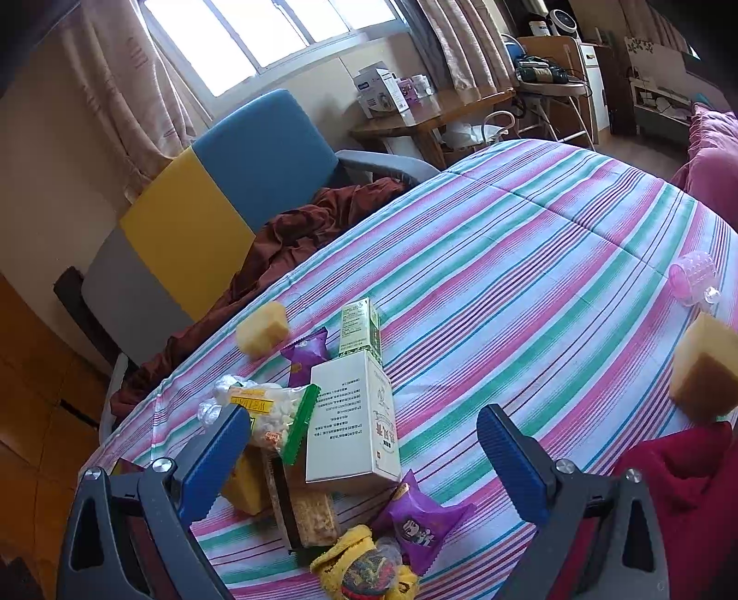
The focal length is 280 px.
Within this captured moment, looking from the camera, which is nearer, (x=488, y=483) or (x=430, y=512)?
(x=430, y=512)

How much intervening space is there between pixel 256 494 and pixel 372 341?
17.2 centimetres

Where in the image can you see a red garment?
(683, 485)

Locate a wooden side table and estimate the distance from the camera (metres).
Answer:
(429, 116), 0.685 metres

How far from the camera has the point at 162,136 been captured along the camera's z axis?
2.151ft

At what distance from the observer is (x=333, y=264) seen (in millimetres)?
404

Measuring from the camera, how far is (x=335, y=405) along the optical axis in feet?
0.637

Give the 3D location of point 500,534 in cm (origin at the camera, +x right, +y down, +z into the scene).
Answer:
(8.7, 13.4, 12.6)

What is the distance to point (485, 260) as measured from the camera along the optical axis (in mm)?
280

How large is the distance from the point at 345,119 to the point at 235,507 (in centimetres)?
134.8

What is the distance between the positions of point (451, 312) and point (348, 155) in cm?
78.5

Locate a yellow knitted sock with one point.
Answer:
[332, 567]

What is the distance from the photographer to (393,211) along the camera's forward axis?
427mm

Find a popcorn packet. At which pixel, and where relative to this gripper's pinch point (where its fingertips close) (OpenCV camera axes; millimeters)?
(272, 416), offset (-67, 32, 63)

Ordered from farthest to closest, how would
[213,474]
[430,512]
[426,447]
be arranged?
1. [426,447]
2. [430,512]
3. [213,474]

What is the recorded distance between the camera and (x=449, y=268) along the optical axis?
297 millimetres

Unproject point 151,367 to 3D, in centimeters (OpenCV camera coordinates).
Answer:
(-50.0, 10.7, 53.0)

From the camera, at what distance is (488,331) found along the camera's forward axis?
9.04 inches

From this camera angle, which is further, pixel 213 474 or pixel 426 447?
pixel 426 447

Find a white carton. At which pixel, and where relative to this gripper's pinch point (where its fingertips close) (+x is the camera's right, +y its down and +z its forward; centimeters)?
(351, 425), offset (-0.9, 3.1, 4.9)

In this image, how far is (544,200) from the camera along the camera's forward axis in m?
0.293

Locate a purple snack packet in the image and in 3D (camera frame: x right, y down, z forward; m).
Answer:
(420, 517), at (0.033, 0.112, 0.132)

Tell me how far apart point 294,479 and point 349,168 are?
3.008ft
